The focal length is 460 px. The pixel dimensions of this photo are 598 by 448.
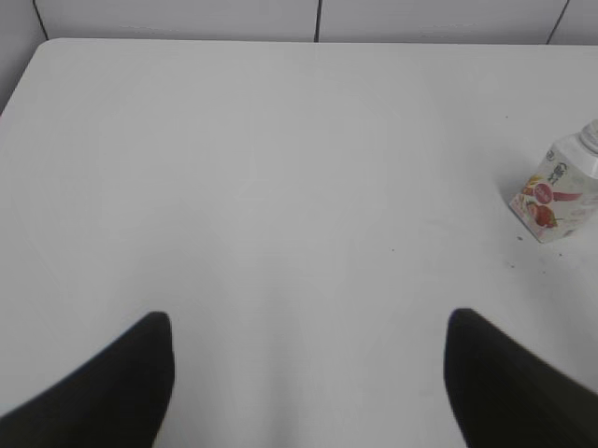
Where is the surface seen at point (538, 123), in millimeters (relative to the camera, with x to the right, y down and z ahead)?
(293, -104, 567)

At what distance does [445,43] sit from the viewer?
68.9 centimetres

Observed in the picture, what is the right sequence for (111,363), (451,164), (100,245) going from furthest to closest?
(451,164) → (100,245) → (111,363)

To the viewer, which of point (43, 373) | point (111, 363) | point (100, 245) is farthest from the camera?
point (100, 245)

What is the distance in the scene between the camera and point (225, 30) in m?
0.649

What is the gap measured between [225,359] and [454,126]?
384 millimetres

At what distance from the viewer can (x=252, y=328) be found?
368 millimetres

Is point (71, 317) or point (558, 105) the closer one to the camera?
point (71, 317)

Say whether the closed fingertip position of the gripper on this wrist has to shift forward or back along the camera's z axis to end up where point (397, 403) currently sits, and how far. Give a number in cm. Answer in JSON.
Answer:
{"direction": "forward", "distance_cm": 21.3}

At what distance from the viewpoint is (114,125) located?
20.74 inches

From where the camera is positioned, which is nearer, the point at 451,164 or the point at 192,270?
the point at 192,270

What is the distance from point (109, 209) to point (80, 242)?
0.043m

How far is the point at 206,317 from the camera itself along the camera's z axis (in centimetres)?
37.2

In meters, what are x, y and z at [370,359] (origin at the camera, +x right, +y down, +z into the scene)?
(0.055, 0.116, 0.354)

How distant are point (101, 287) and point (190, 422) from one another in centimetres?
13.9

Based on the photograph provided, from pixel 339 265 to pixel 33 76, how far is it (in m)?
0.461

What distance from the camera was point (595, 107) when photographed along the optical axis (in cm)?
59.4

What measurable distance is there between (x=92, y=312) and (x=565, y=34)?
2.390ft

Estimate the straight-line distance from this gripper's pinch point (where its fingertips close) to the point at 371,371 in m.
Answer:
0.250

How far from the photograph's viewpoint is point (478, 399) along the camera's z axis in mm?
100

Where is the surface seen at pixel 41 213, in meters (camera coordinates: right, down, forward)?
(-0.242, 0.004, 0.436)

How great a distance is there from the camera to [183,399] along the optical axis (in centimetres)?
33.0

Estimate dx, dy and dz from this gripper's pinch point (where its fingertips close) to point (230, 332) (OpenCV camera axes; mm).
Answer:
(-57, 63, 245)

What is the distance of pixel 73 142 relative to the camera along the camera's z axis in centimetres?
50.4

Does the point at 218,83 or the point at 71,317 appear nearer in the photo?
the point at 71,317

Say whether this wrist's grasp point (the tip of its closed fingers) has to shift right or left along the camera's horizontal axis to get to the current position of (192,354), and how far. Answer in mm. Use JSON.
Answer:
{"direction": "left", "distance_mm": 83}

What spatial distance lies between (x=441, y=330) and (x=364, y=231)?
11.5cm
